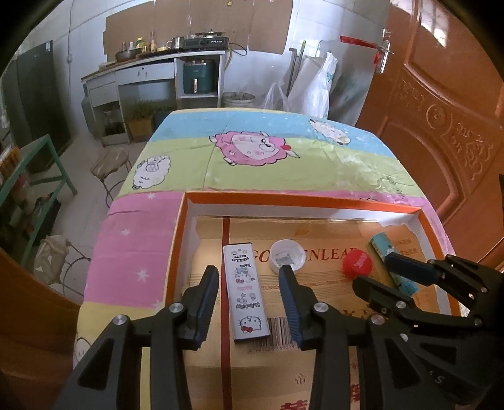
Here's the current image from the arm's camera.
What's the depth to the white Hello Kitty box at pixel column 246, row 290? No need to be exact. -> 5 in
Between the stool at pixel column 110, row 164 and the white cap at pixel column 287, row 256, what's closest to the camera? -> the white cap
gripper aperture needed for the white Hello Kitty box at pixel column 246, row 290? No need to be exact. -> 1 in
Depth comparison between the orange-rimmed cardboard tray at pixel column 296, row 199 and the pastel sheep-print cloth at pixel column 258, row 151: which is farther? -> the pastel sheep-print cloth
